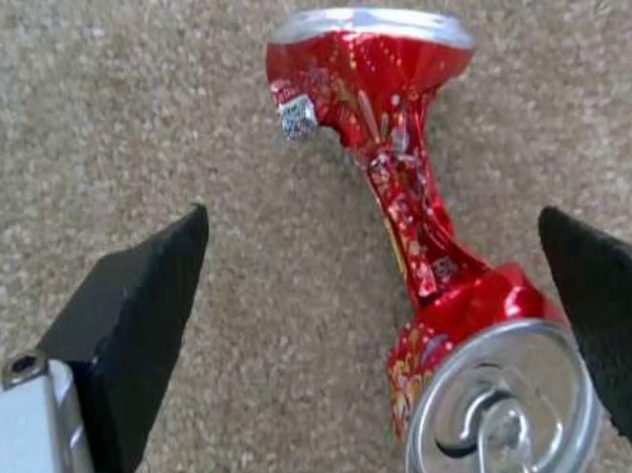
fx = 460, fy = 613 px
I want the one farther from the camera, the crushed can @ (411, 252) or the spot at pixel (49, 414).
The crushed can @ (411, 252) is further away.
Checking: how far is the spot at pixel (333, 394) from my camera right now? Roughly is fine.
146 millimeters.
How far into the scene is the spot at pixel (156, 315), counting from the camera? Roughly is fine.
The depth is 100 millimeters.
